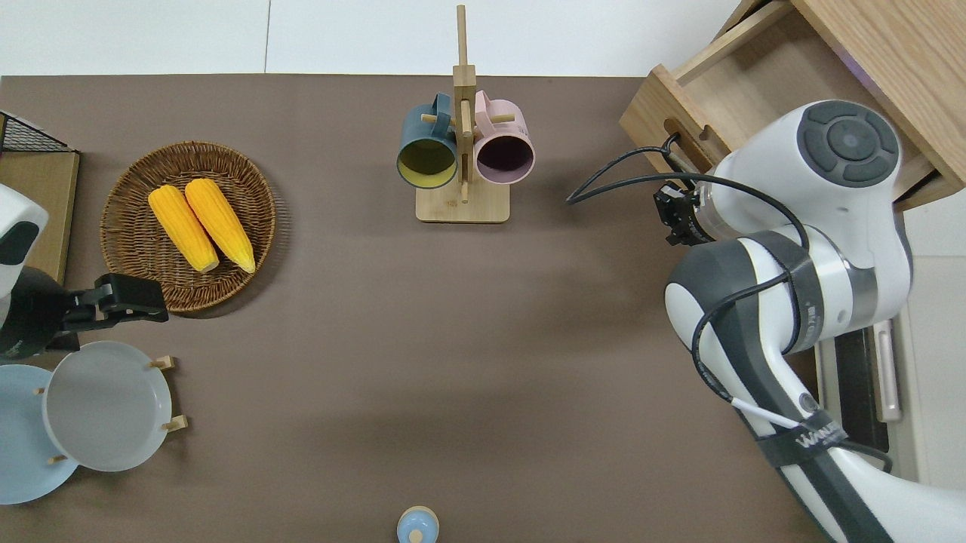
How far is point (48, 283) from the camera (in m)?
0.400
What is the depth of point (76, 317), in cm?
42.8
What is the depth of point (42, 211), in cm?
35.5
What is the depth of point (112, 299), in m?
0.423
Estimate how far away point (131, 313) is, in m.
0.469
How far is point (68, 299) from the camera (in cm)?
41.3
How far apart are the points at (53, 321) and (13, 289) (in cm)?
4.0
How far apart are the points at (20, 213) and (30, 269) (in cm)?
7.3
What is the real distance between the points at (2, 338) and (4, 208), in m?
0.092
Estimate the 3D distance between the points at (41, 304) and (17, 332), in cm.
2.4
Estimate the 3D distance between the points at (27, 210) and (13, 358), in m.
0.124
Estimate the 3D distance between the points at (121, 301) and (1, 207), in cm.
10.9
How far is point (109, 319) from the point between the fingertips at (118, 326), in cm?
7.9
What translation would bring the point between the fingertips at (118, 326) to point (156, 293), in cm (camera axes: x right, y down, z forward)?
6.7, -3.4, -4.6
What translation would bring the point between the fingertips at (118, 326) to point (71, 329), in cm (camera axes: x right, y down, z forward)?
2.5, -0.6, -9.0
